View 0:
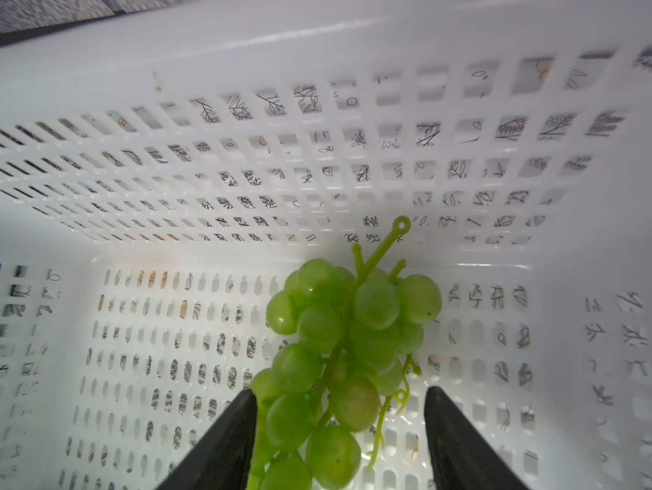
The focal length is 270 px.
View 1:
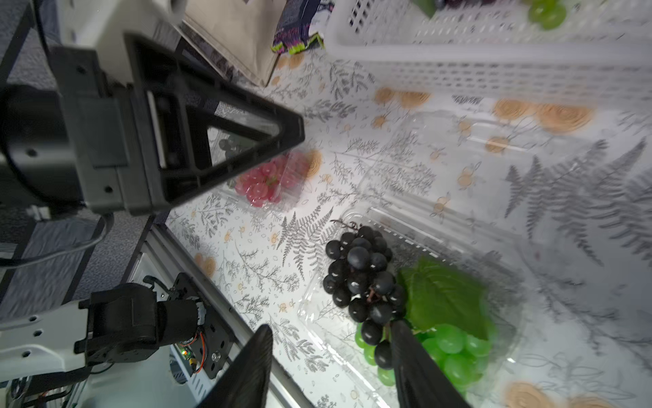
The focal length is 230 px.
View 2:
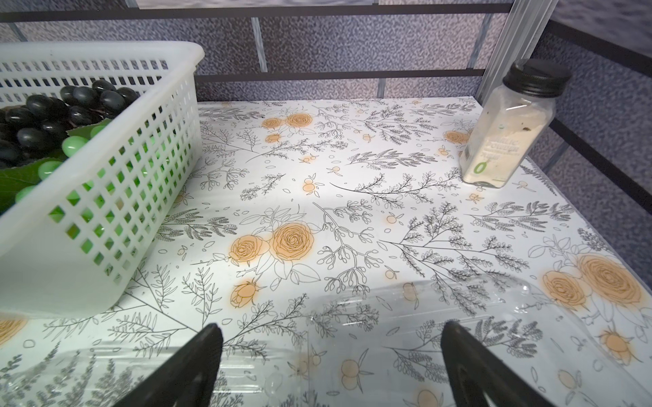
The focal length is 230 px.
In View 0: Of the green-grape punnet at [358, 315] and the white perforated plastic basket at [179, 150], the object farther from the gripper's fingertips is the white perforated plastic basket.
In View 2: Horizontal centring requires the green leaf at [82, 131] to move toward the right.
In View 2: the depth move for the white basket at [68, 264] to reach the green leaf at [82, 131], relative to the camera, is farther
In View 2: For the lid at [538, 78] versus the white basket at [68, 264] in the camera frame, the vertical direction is up.
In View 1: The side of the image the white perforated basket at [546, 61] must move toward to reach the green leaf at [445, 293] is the left.
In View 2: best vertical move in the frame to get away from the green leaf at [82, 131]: down
